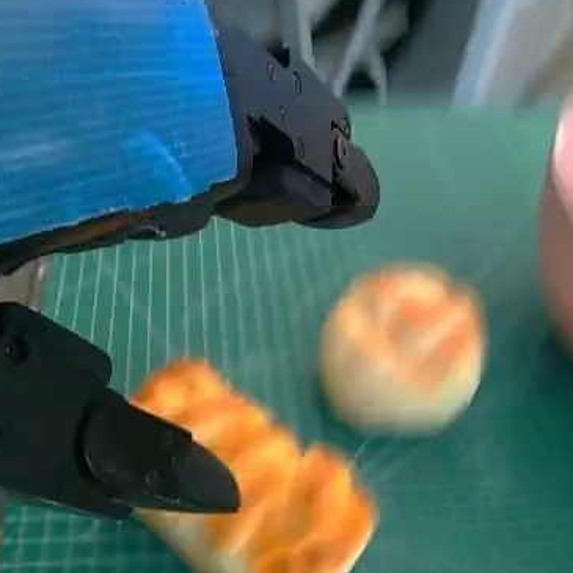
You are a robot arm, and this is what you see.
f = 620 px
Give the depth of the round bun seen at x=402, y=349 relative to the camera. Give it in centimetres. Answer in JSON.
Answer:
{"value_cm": 26.5}
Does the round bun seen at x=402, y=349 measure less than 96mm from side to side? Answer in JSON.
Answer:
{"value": true}
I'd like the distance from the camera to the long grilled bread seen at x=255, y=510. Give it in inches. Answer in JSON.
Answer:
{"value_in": 7.8}
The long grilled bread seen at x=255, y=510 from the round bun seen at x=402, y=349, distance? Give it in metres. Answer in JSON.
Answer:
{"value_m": 0.106}
